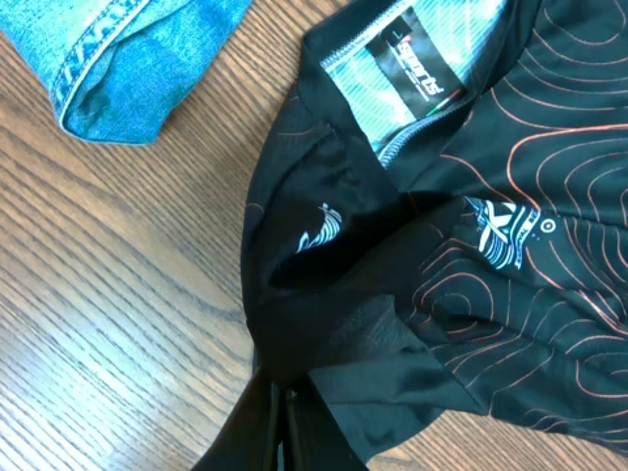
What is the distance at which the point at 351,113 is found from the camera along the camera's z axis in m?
0.222

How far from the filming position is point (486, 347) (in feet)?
0.797

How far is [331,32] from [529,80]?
0.352ft

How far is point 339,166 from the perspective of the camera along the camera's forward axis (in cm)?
22.5

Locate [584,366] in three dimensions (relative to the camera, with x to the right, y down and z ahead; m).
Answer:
(0.154, 0.075, 0.252)

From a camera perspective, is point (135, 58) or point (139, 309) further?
point (139, 309)

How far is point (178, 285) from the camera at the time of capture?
222mm

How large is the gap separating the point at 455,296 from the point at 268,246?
0.351ft

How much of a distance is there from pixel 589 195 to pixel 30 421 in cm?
32.8

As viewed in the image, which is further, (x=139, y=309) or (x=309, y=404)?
(x=139, y=309)

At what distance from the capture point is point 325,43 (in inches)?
8.50

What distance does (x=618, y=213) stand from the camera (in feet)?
0.794

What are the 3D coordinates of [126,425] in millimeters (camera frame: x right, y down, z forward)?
(-104, 105, 226)

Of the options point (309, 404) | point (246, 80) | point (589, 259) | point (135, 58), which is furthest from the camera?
point (589, 259)

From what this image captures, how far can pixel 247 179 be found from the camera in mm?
221

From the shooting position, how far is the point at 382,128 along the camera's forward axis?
22.4 centimetres

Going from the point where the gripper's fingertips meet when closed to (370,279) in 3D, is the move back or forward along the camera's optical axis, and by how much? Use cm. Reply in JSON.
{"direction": "forward", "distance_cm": 13.1}

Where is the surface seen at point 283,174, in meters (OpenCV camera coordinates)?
(-0.016, -0.032, 0.220)

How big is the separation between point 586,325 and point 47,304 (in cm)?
29.6

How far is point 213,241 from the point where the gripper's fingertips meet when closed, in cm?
13.8

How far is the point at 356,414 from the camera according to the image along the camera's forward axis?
0.777 feet

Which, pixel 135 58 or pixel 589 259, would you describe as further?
pixel 589 259

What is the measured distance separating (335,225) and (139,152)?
0.108 m

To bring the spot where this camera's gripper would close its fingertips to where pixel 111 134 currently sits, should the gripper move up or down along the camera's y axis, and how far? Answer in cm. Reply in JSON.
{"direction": "up", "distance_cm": 8.0}

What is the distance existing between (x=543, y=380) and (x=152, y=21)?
27.7 cm

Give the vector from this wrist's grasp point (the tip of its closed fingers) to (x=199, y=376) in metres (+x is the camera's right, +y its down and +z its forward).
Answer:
(-0.055, 0.043, 0.134)

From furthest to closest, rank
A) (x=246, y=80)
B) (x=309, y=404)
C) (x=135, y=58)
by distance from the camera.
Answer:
1. (x=246, y=80)
2. (x=135, y=58)
3. (x=309, y=404)
